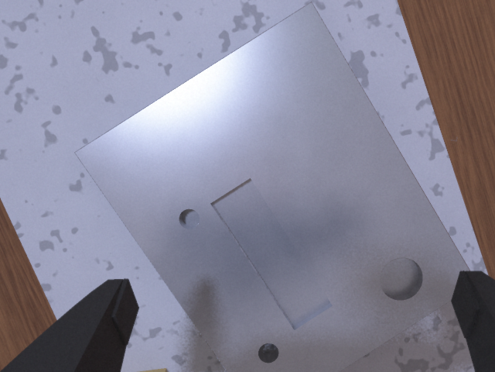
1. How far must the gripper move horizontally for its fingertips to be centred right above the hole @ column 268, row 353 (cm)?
6.3
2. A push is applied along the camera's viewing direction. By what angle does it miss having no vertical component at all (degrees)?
84
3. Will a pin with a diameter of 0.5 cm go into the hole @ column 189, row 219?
Yes.
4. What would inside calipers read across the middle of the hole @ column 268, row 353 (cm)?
1.1
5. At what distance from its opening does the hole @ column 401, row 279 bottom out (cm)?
0.7
